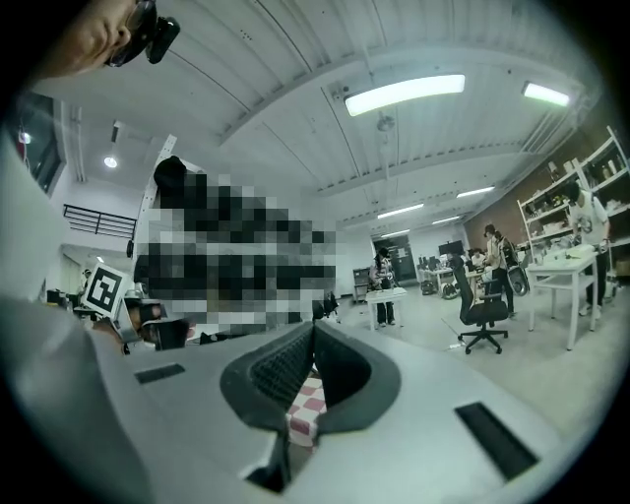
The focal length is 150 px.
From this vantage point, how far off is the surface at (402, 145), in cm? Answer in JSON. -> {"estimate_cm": 178.7}
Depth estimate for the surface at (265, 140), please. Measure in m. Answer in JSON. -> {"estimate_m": 1.545}
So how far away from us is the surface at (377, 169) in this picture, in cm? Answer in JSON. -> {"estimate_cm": 238.1}
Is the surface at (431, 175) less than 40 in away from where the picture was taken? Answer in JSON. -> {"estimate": false}
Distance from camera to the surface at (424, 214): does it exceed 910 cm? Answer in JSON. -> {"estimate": false}
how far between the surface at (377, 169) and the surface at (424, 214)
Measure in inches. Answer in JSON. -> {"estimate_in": 133.0}
